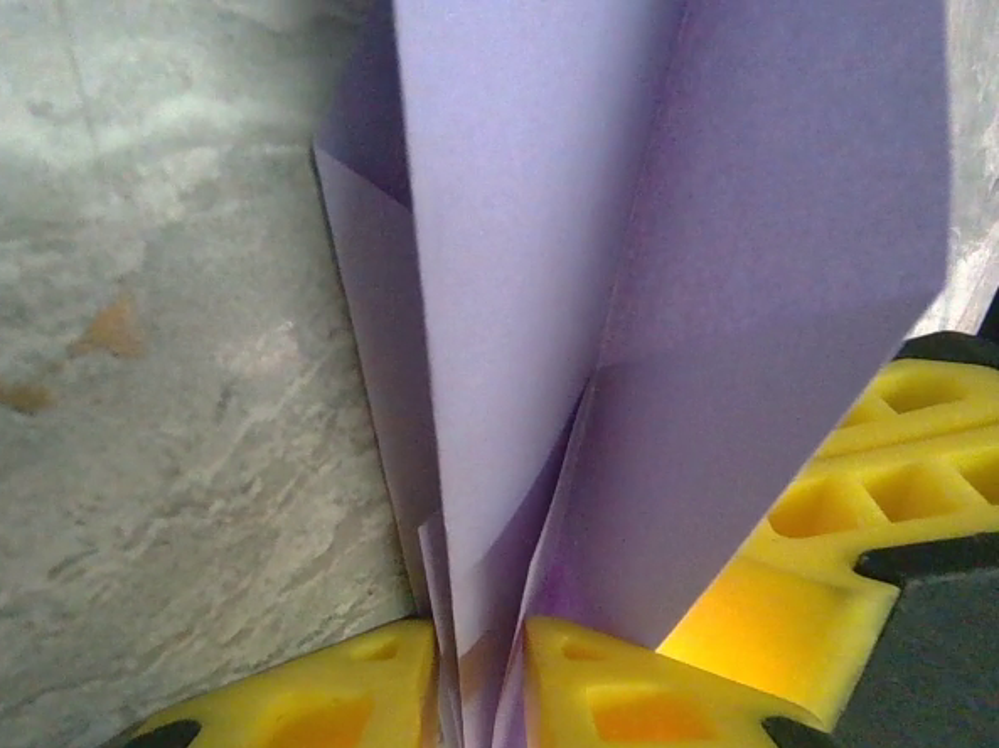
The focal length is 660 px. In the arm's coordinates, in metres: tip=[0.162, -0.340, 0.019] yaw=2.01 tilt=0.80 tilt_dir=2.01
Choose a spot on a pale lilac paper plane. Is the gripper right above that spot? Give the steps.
Pale lilac paper plane: pixel (664, 214)
Where the gripper would land: (477, 654)
Offset right in the picture ~ 0.021 m
Offset up in the picture ~ 0.059 m
Picture right, in the arm's axes = (cos(yaw), sin(yaw)) = (cos(2.01), sin(2.01)) = (-0.425, 0.905)
Picture up, in the arm's axes = (-sin(yaw), cos(yaw)) = (-0.905, -0.425)
Move = offset right * picture right + offset up * picture up = 0.021 * (-0.425, 0.905) + 0.059 * (-0.905, -0.425) = (-0.062, -0.006) m
Target = tip + move = (0.162, -0.340) + (-0.062, -0.006) = (0.100, -0.346) m
Length of the move = sqrt((-0.062)**2 + (-0.006)**2) = 0.062 m
Lined up (within 0.02 m)? 0.062 >= 0.02, so no
